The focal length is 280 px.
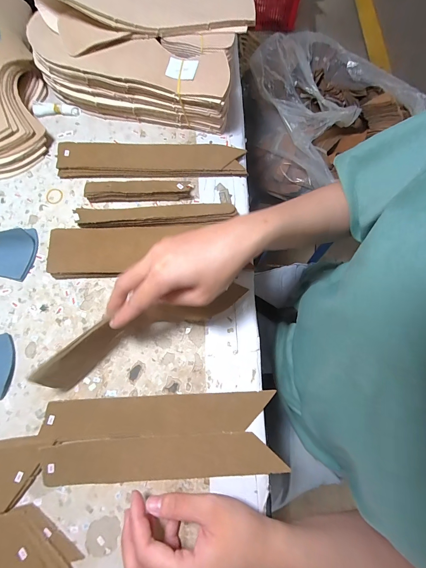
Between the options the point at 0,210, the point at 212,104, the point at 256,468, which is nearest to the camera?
the point at 256,468

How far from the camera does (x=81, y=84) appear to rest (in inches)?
13.58

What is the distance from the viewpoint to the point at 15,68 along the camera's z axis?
34.9 cm

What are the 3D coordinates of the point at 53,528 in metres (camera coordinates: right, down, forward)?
(-0.153, 0.234, 0.287)

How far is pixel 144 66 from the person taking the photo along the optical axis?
32.3cm

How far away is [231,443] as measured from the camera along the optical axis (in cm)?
29.9

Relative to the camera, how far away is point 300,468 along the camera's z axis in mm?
464

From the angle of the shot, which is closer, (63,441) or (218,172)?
(63,441)

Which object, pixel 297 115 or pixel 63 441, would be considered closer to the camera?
pixel 63 441

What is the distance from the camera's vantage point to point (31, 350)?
32.8 cm

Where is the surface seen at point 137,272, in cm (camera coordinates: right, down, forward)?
(-6.6, -1.1, 24.8)

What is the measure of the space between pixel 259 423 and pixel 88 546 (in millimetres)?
198

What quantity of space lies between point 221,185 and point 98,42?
9.11 inches

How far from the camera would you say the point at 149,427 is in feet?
1.006

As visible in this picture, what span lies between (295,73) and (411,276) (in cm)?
61.1

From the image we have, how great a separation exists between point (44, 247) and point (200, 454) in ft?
0.998

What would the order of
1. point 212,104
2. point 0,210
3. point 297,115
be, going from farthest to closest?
point 297,115, point 0,210, point 212,104

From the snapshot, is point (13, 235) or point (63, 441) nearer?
point (63, 441)

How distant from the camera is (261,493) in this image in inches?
11.38

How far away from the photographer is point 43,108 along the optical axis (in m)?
0.391

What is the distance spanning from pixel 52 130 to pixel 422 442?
1.714 feet

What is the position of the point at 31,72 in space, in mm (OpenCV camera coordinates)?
(-251, -294, 379)

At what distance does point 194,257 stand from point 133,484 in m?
0.241
